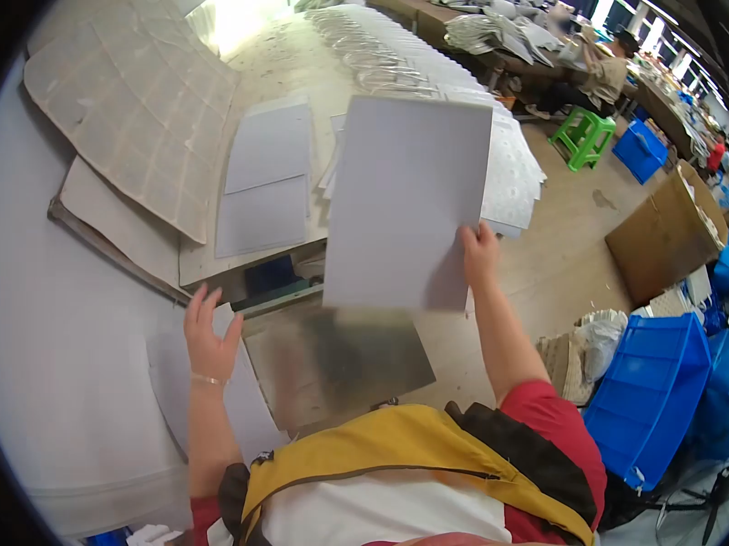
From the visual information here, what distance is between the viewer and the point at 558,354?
1053mm

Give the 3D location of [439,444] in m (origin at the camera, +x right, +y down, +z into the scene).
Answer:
(0.070, 0.170, 0.231)

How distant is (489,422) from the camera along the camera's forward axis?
0.227 meters

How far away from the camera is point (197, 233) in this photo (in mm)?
677

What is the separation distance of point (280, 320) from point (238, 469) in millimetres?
335

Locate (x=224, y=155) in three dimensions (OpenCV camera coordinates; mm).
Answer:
(-508, -414, 849)

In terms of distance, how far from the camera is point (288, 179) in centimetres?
74.7

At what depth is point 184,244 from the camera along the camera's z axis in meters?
0.704

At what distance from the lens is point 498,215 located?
0.753 meters

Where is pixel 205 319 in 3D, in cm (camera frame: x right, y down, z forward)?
(-22.5, 6.5, 34.5)

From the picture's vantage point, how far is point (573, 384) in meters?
0.895

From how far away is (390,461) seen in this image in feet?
0.760

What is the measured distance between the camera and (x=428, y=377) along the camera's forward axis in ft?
1.687

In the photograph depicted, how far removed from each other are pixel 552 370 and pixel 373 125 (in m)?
1.320
